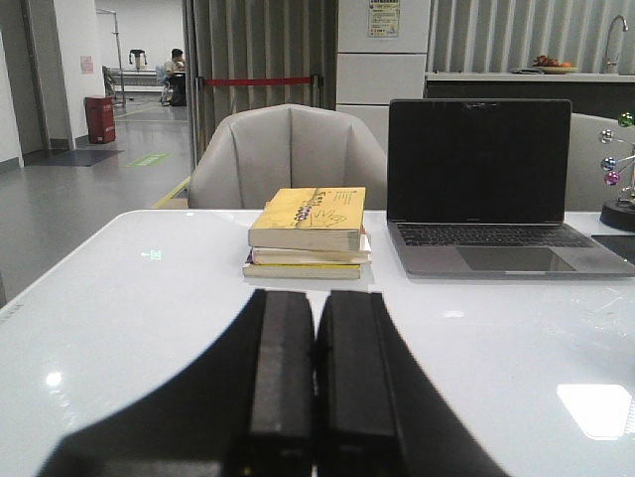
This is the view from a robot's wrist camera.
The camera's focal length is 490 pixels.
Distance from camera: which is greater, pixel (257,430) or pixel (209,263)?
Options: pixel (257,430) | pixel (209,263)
pixel (209,263)
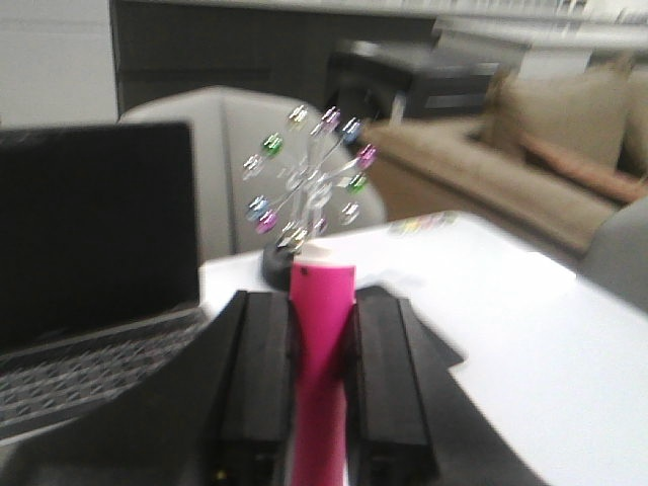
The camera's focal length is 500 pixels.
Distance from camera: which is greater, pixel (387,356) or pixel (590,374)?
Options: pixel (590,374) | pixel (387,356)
pixel (590,374)
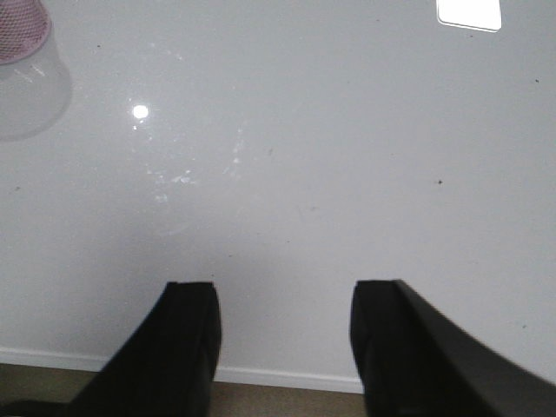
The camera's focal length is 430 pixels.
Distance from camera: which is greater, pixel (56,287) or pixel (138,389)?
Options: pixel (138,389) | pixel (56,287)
pixel (56,287)
